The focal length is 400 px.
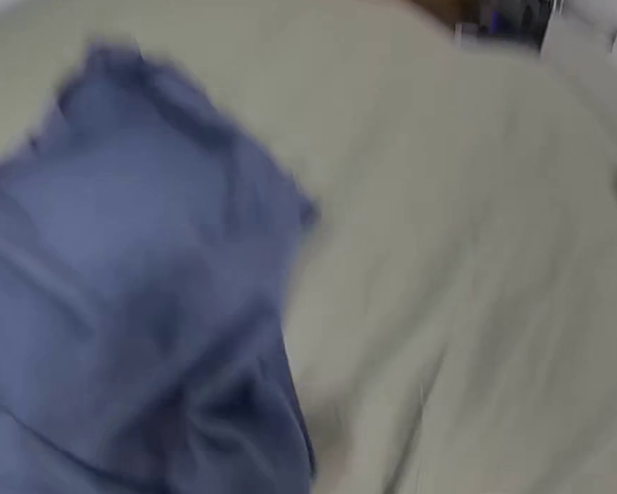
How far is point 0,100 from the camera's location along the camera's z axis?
1.255 feet

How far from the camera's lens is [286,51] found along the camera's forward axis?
0.390 metres

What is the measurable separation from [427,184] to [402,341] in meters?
0.121

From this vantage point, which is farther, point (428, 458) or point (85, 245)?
point (85, 245)

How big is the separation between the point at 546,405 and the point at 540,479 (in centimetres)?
4.1

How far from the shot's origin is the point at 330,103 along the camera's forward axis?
333 mm

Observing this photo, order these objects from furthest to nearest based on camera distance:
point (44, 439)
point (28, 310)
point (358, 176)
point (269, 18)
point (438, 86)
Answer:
1. point (269, 18)
2. point (438, 86)
3. point (358, 176)
4. point (28, 310)
5. point (44, 439)

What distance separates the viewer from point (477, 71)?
387 millimetres

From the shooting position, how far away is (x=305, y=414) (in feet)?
0.609

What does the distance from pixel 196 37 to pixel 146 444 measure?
42.8 centimetres

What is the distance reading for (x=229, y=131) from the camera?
0.970 ft

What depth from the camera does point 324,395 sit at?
0.192 m

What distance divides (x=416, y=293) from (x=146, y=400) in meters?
0.158

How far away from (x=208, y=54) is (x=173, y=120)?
131 mm

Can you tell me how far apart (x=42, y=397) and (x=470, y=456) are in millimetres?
232

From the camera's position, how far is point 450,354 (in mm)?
206

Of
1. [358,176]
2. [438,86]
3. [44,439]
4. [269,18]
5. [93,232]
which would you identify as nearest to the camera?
[44,439]

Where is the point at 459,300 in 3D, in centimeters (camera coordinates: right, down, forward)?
(8.9, 2.9, 22.6)

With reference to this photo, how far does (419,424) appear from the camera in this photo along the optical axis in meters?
0.184

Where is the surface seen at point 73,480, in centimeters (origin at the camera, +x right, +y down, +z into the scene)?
(-11.7, 11.7, 15.5)

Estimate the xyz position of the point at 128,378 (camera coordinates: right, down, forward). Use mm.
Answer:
(-92, 67, 184)

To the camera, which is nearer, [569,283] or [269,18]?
[569,283]

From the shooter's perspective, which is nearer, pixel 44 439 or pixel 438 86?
pixel 44 439
